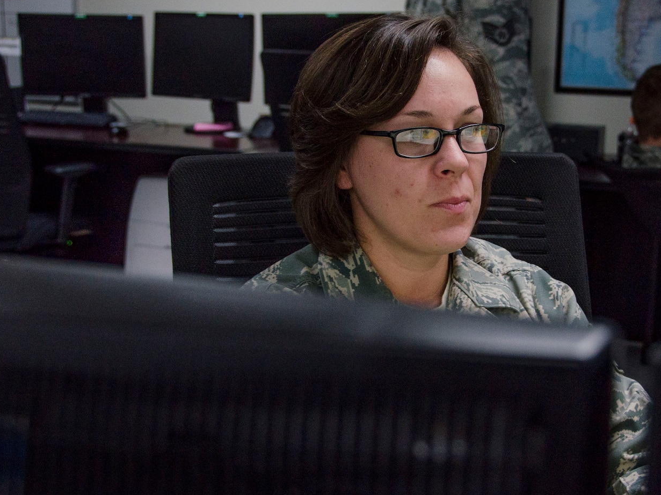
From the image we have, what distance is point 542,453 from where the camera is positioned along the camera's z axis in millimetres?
253

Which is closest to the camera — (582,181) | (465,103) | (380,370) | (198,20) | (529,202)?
(380,370)

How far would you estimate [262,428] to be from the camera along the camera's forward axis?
0.26 m

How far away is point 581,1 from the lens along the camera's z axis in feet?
13.1

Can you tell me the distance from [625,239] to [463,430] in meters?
3.06

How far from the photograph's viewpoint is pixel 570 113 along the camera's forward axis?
415cm

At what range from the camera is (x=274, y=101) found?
3260 mm

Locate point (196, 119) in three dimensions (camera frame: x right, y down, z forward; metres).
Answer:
(-0.74, -0.71, 4.92)

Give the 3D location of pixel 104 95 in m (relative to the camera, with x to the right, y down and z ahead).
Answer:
(-1.02, -0.69, 4.07)

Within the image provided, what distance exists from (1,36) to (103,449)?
214 inches

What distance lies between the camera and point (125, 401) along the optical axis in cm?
26

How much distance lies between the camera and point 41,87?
159 inches

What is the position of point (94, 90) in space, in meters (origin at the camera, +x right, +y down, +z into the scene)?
(-1.06, -0.71, 4.05)

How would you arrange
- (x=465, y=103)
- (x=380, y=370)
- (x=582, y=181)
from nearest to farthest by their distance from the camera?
(x=380, y=370), (x=465, y=103), (x=582, y=181)

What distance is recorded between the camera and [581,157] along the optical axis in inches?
132

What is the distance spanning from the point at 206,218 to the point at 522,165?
0.50 metres

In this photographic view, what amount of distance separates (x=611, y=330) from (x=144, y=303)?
147mm

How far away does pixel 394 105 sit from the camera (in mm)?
1110

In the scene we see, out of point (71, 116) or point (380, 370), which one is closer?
point (380, 370)

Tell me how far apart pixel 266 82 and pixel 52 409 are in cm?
312

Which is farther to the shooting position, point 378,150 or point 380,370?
point 378,150

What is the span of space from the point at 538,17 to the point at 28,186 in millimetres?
2403

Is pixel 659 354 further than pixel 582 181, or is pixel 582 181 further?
pixel 582 181
